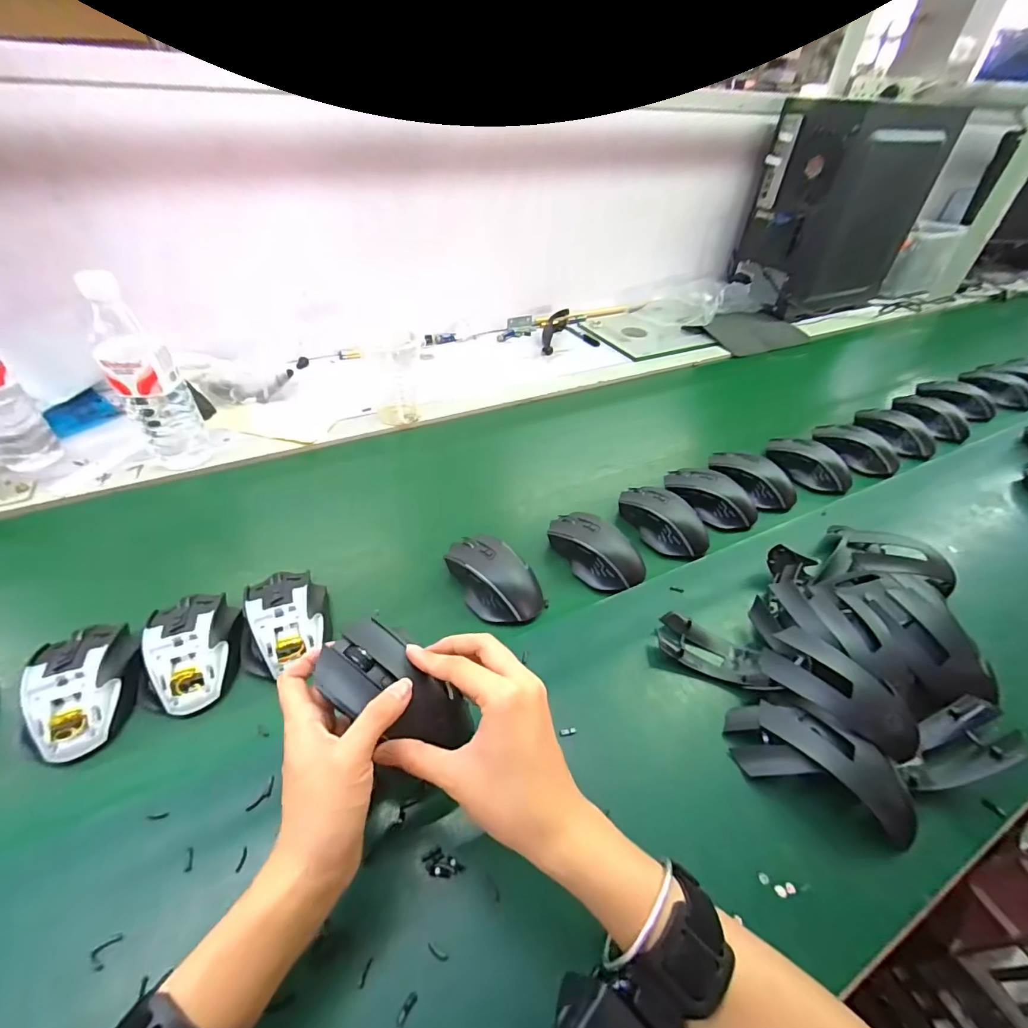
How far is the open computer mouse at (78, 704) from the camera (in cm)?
38.0
